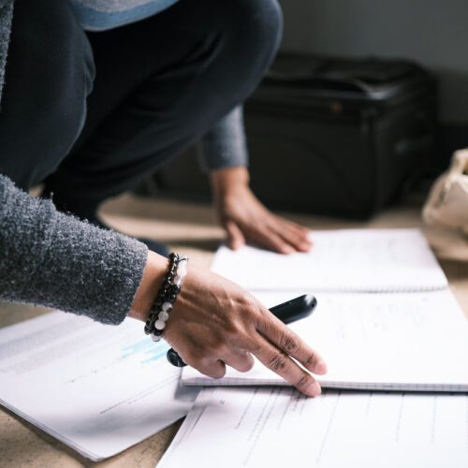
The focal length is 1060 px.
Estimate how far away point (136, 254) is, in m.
0.946
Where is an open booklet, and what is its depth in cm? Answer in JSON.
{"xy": [339, 263], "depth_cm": 126.0}
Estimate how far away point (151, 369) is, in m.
1.042
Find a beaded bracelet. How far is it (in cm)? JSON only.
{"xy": [167, 296], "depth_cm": 95.1}
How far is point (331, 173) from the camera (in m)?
1.503
